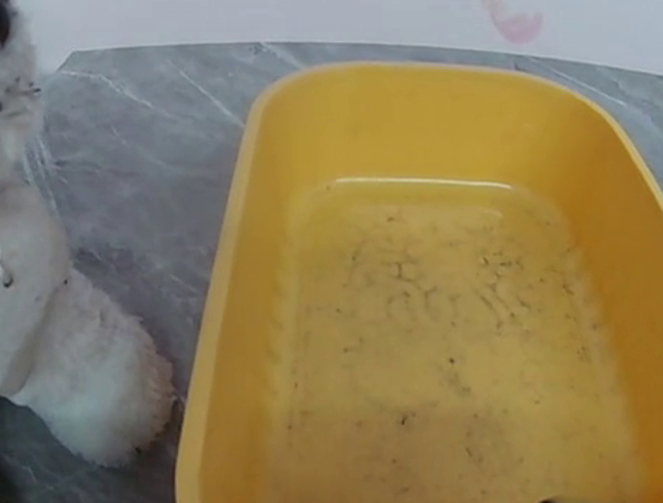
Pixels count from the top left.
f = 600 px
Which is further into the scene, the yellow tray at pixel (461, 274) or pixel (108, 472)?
the yellow tray at pixel (461, 274)
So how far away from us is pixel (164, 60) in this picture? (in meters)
0.419 m
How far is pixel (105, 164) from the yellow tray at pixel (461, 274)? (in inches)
8.1 in
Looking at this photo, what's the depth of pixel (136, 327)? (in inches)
7.8 in
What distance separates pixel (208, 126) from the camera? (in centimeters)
35.0 cm
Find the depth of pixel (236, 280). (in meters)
0.179 m
